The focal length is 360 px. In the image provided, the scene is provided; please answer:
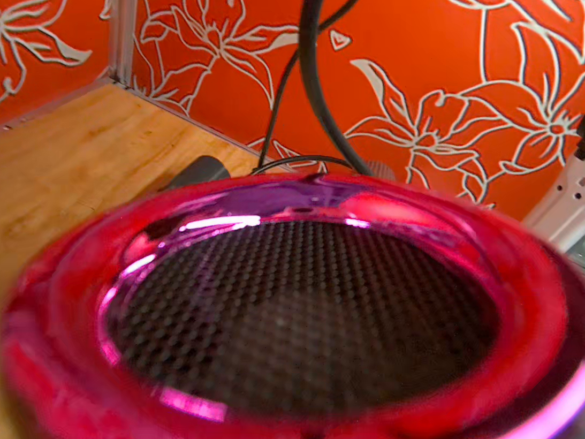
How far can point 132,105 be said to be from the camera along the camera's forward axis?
2.357ft

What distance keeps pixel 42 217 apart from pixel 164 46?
1.447 ft

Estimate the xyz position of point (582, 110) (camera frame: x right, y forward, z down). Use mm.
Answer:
(514, 613, -183)

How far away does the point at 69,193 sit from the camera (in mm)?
529

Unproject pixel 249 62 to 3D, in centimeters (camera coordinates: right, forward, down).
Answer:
(-9.0, 72.2, -31.1)

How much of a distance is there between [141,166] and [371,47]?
0.462 m

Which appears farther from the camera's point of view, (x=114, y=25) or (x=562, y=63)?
(x=114, y=25)

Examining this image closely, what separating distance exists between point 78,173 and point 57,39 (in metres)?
0.254

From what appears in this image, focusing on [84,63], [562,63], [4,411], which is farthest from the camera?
[84,63]

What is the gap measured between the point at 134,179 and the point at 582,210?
598 mm

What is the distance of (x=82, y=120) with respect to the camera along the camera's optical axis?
0.640 m

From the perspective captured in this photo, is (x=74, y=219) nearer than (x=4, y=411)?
No

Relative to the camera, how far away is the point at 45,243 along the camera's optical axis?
46.9 centimetres

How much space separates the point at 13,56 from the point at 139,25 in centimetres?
26.3

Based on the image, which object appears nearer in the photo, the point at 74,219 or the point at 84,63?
the point at 74,219

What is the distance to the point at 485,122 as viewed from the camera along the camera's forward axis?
67.0 cm

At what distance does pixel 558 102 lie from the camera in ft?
2.018

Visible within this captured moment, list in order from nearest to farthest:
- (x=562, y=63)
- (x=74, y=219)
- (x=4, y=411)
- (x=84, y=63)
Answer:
(x=4, y=411)
(x=74, y=219)
(x=562, y=63)
(x=84, y=63)

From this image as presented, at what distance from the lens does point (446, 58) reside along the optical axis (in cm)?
62.2

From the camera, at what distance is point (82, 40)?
26.29 inches

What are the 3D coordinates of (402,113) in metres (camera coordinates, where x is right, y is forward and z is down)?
(0.222, 0.700, -0.202)

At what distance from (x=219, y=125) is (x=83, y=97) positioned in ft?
0.909

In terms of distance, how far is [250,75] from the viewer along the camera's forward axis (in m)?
0.738
